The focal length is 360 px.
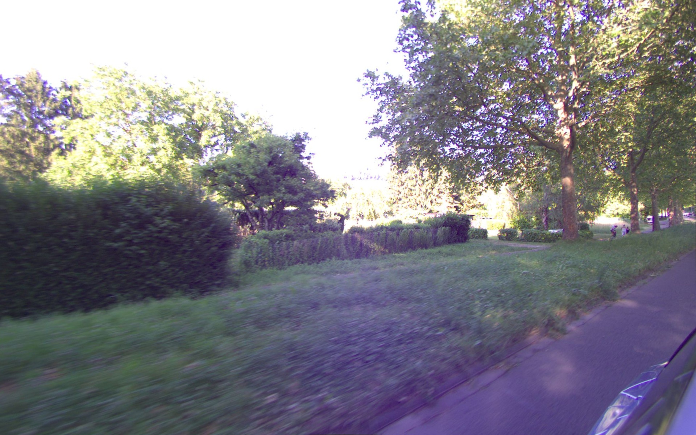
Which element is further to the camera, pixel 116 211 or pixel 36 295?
pixel 116 211

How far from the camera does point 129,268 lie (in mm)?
8598

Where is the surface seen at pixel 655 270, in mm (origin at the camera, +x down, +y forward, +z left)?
(1435, 9446, -8203)

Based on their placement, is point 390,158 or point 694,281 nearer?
point 694,281

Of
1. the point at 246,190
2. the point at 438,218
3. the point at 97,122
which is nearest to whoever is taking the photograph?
the point at 246,190

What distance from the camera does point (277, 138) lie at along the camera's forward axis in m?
18.1

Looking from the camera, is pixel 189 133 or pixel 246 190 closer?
pixel 246 190

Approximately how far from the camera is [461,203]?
72.8 meters

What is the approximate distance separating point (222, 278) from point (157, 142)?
28175 millimetres

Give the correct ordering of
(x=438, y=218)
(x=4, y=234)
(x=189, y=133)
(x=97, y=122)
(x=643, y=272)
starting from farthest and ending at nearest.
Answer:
(x=189, y=133) → (x=97, y=122) → (x=438, y=218) → (x=643, y=272) → (x=4, y=234)

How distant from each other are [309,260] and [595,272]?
11.3 meters

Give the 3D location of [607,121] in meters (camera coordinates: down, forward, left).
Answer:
(-5.26, 21.55, -15.84)

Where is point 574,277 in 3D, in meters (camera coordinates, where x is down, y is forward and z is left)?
(1.07, 6.25, -4.01)

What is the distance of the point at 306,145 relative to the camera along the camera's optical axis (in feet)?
68.3

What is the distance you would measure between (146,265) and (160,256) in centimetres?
39

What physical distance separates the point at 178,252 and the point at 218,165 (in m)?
11.8

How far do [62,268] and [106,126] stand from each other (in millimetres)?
32142

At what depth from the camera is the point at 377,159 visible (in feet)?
63.3

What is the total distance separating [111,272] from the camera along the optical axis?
8.35m

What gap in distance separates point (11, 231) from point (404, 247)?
62.6ft

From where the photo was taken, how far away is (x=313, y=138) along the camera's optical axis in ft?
63.3

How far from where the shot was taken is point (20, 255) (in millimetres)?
7288

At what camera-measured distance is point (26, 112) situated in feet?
150
